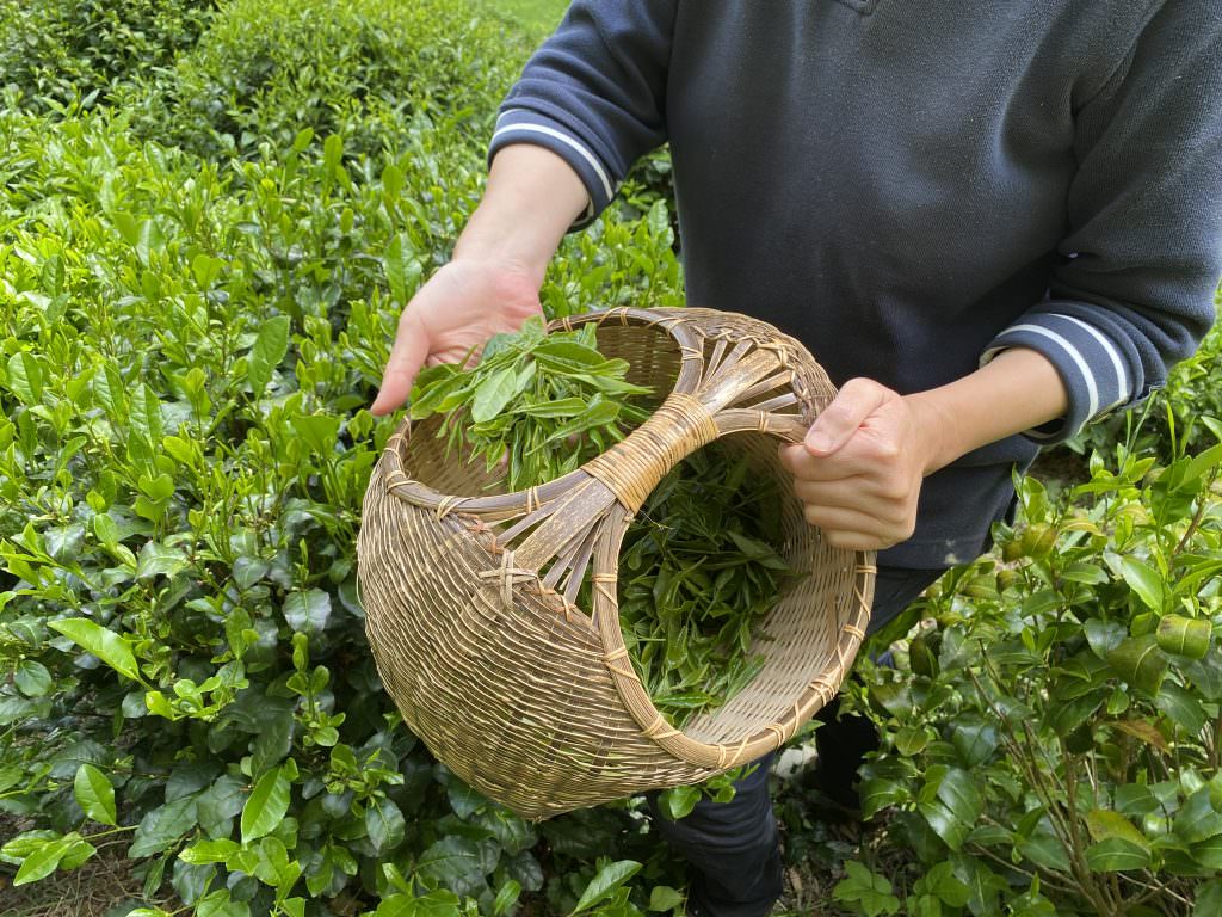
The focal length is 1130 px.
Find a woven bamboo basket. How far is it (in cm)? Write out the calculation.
Pixel: (537, 558)
Opposite edges: (415, 733), (833, 389)
Apparent size = √((833 - 415)² + (733 - 389)²) = 541 px
True size ≈ 31.9 cm
Distance = focal length · true size / apparent size = 1130 · 31.9 / 541 = 66.6 cm
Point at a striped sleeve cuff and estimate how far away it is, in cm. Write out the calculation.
Pixel: (1074, 367)
Opposite edges: (1023, 317), (1111, 410)
Apparent size = √((1111 - 1023)² + (410 - 317)²) = 128 px
True size ≈ 8.4 cm
Distance = focal length · true size / apparent size = 1130 · 8.4 / 128 = 74.2 cm
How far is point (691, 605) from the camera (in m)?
0.83
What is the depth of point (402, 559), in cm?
66.3
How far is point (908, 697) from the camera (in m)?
0.88
